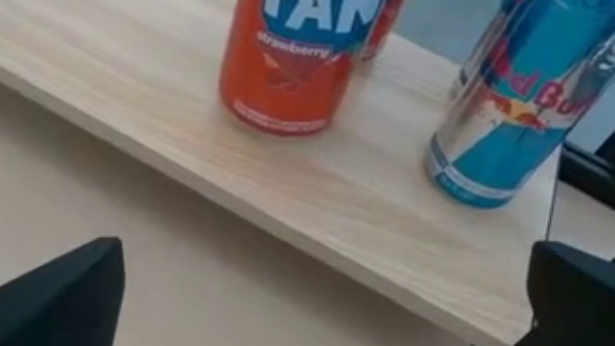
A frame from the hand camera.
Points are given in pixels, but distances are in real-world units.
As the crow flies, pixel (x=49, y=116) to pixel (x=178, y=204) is 95 millimeters.
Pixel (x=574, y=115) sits 276 millimeters from the camera.
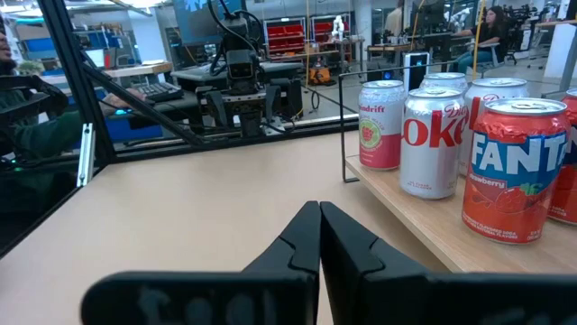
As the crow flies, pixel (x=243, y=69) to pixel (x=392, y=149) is 334 millimeters.
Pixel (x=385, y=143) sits 412 millimeters from the camera.
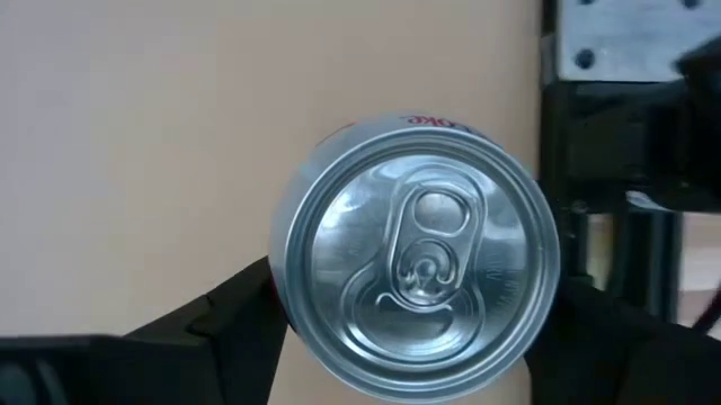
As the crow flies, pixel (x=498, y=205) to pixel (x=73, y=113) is 202 millimeters.
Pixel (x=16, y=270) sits 182 millimeters from the camera.
